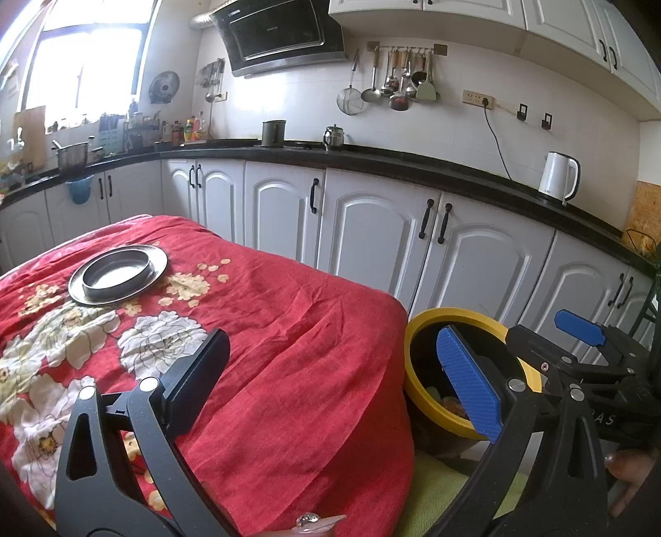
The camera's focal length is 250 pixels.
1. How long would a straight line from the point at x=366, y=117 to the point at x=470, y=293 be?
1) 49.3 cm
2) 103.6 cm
2)
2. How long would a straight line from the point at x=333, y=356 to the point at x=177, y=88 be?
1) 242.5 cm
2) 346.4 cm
1)
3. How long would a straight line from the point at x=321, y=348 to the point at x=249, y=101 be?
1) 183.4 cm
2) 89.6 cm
1)
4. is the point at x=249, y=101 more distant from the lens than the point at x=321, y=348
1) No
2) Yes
2)
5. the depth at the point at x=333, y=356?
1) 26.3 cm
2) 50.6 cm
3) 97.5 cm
1)
